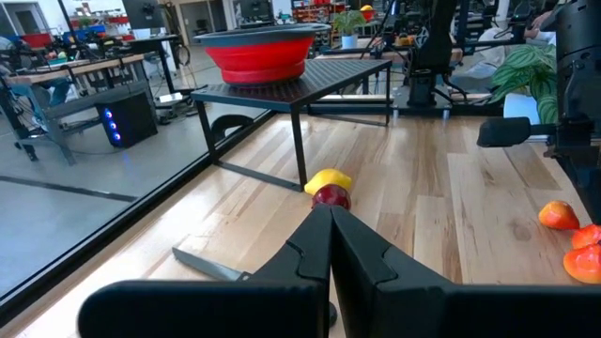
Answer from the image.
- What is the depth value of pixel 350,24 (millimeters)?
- About 2166 millimeters.
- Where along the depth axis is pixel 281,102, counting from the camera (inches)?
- About 16 inches from the camera.
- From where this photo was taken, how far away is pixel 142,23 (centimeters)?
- Roughly 341 centimeters.
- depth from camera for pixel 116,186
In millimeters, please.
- It's 2430 millimeters away.
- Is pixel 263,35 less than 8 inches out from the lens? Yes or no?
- No.
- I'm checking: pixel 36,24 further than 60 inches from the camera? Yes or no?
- Yes.
